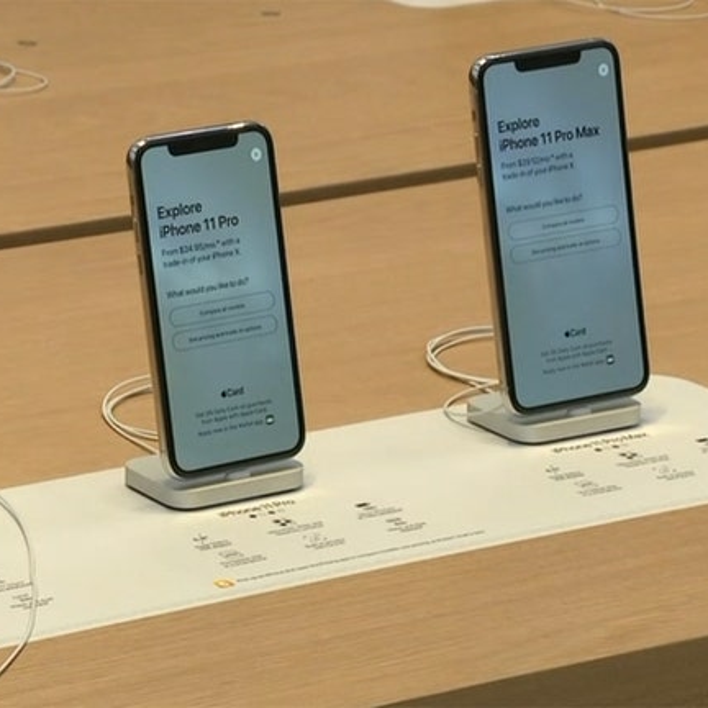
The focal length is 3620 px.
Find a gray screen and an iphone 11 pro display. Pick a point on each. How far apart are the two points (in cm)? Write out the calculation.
Gray screen: pixel (564, 230), depth ≈ 151.6 cm
Iphone 11 pro display: pixel (217, 297), depth ≈ 145.3 cm
Gap in the image plane ≈ 14.8 cm
Depth gap = 151.6 − 145.3 = 6.3 cm
Total distance = √(gap in the image plane² + depth gap²) = √(14.8² + 6.3²) = 16.1 cm
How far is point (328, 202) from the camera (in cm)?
188.7
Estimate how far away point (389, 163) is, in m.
1.95
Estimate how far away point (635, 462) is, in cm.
149.8
